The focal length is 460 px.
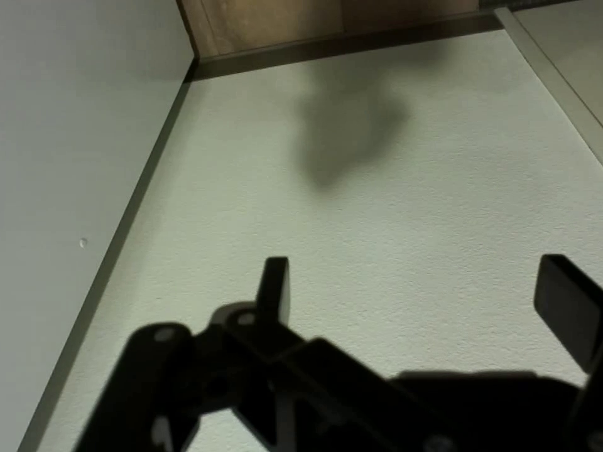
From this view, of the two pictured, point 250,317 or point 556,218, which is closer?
point 250,317

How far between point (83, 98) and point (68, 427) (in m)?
0.443

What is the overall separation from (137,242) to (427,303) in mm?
443

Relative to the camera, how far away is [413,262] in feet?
2.010

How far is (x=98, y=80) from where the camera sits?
731 millimetres

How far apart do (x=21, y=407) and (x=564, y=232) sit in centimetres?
69.9

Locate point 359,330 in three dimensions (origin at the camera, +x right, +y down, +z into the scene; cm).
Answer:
(7.1, 12.7, 55.5)

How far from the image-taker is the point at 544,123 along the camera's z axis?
0.778 metres

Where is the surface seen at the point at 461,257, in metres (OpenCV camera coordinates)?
(0.216, 0.042, 0.608)

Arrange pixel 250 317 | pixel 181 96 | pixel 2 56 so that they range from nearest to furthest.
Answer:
pixel 250 317 < pixel 2 56 < pixel 181 96

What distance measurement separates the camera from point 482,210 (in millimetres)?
660

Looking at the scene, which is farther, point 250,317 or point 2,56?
point 2,56

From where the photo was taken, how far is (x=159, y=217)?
0.757m

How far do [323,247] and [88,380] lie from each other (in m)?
0.338

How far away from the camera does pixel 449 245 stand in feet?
2.049

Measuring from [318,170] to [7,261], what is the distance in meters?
0.451

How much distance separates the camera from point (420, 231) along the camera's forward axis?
64.9 cm

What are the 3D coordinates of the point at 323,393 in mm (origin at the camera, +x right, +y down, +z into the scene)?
(4, 30, 83)

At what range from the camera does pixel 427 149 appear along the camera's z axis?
30.49 inches

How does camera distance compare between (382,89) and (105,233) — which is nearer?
(105,233)

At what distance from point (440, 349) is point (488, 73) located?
2.080ft

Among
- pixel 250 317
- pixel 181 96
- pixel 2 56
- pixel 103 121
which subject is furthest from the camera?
pixel 181 96

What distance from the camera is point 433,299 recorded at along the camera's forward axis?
1.864 feet
